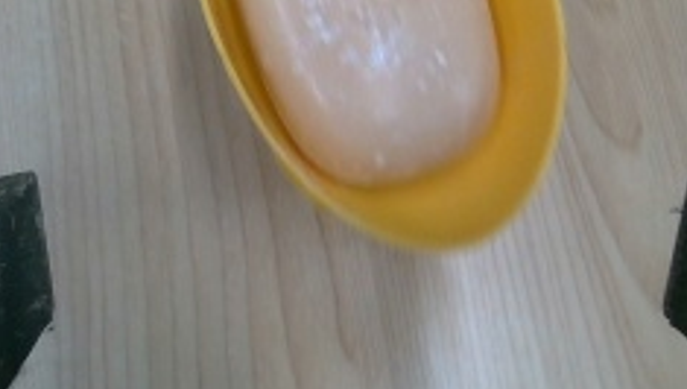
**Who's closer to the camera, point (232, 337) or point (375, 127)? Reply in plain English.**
That's point (375, 127).

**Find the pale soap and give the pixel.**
(361, 1)

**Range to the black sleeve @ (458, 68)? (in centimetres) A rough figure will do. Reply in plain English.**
I don't see a black sleeve.

